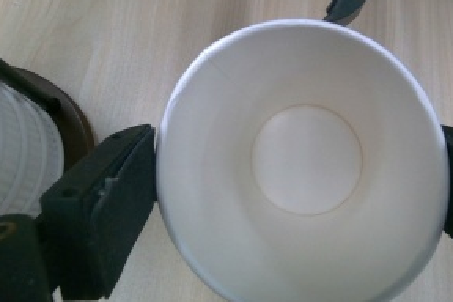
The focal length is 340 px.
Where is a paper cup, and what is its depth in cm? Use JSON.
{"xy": [302, 161], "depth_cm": 10.7}
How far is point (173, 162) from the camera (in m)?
0.090
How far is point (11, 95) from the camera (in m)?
0.137
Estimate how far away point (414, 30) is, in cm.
22.0
